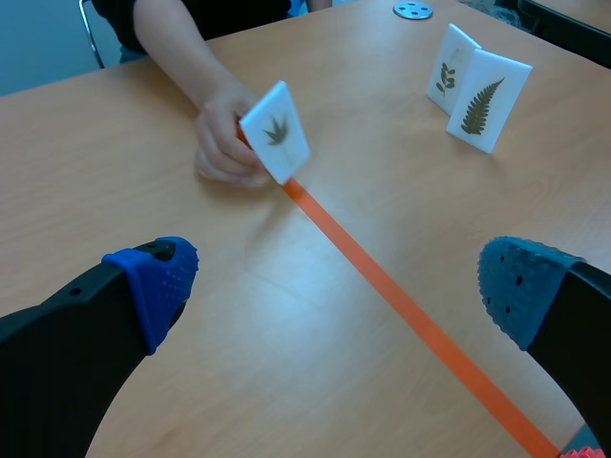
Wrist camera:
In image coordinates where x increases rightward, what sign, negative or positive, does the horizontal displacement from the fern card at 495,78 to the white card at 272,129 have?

Negative.

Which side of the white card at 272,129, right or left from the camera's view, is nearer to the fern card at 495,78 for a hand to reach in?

Right.

